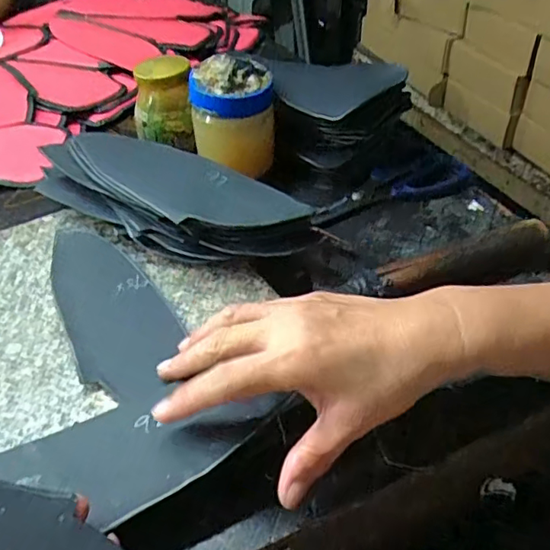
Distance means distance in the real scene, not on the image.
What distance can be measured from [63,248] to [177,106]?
0.631ft

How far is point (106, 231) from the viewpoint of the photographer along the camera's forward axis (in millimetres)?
450

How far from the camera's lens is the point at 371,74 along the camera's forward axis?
498mm

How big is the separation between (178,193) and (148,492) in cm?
20.6

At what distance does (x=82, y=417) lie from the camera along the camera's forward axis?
12.38 inches

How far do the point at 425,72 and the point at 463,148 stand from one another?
0.595 feet

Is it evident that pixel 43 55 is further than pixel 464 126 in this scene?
No

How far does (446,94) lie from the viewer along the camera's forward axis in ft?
3.83

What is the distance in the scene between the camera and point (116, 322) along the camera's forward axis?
0.37 meters

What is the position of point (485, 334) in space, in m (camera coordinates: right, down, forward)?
(0.106, 0.030, 0.273)

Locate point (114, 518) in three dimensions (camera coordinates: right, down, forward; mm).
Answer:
(-78, 118, 264)

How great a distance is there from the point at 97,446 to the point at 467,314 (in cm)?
20.9

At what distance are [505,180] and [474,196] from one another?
2.137 feet

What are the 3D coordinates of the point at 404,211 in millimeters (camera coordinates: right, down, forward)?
(113, -56, 476)

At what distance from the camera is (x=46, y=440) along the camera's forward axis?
0.30 meters

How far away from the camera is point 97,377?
331 mm

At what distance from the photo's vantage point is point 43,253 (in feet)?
1.42

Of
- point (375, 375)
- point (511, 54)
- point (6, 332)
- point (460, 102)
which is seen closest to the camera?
point (375, 375)

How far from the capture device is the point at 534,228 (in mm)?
408

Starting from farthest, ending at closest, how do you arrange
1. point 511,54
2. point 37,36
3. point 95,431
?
point 511,54 → point 37,36 → point 95,431

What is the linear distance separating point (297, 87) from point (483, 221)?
22.2 cm

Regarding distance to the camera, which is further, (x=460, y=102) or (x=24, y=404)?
(x=460, y=102)

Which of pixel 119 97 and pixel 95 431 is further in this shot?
pixel 119 97
